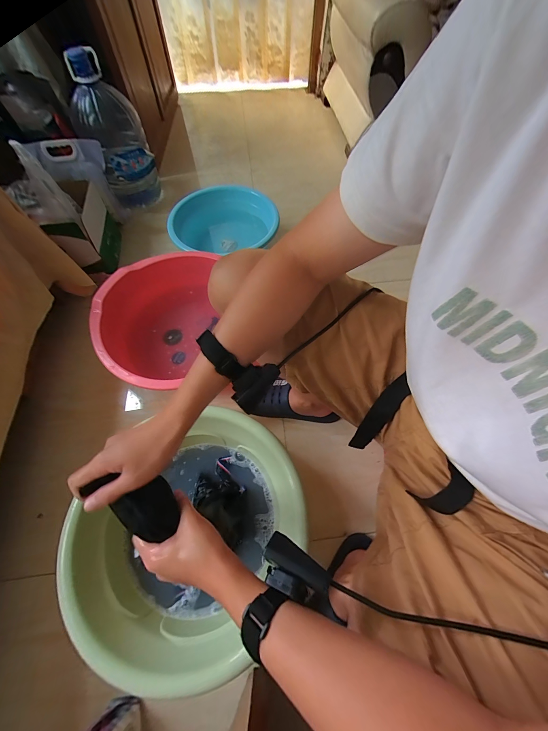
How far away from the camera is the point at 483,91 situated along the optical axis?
0.153 m

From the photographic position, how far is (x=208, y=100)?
1853 millimetres

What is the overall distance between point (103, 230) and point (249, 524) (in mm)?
1211

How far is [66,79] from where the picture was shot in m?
1.021

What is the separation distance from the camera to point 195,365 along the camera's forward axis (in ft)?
1.099

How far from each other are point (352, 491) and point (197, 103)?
247.5cm

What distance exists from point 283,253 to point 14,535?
3.091ft

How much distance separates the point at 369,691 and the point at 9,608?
0.855m

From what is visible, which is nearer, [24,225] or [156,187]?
[24,225]

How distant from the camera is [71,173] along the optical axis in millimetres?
969

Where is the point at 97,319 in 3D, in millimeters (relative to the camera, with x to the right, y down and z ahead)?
(-494, -129, 768)

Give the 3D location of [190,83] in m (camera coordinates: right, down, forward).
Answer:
(-0.547, -1.833, 1.784)

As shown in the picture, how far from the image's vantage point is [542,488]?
180 millimetres

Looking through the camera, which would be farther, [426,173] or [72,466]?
[72,466]

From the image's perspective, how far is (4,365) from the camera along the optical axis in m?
0.687

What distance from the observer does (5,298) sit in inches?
28.07

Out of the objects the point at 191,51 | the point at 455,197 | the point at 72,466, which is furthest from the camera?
the point at 191,51

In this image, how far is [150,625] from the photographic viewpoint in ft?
1.751

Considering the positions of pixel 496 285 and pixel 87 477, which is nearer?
pixel 496 285

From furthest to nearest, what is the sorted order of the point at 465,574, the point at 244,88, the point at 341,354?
the point at 244,88, the point at 341,354, the point at 465,574

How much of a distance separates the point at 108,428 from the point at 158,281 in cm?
48.4

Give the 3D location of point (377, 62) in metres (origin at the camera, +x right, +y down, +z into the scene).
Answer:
(0.435, -1.281, 1.157)

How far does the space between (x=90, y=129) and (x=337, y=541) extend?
5.362 feet
